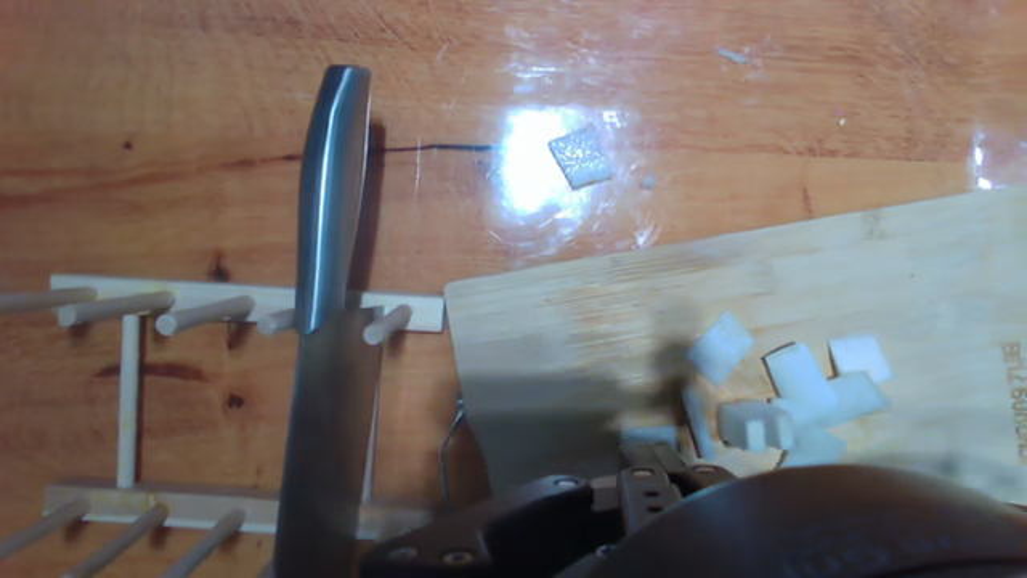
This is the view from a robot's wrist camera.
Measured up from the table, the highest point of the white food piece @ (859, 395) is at 3 centimeters.
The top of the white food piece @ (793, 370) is 3 centimeters above the table.
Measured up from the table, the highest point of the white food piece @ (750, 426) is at 6 centimeters.
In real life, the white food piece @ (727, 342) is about 3 centimeters long.
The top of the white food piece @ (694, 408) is 3 centimeters above the table.
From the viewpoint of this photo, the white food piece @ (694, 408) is 40 centimeters away.
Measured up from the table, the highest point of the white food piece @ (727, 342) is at 2 centimeters.
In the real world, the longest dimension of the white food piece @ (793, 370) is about 4 centimeters.
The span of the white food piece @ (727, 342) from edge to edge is 2 centimeters.
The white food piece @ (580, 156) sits 41 centimeters from the camera.
